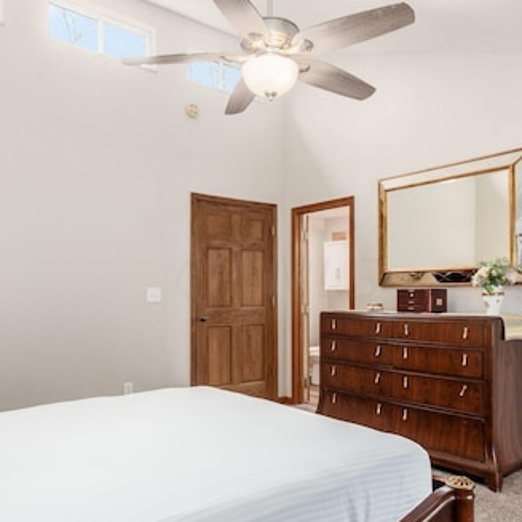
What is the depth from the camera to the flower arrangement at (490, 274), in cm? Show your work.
Edge pixels: (471, 278), (514, 279)
Physical span across the line of sight ≈ 28.1 cm
Span in the image = √((514 - 471)² + (279 - 278)²) = 43 px
Focal length ≈ 510 px
Depth = focal length · physical span / span in the image = 510 · 28.1 / 43 = 333.3 cm
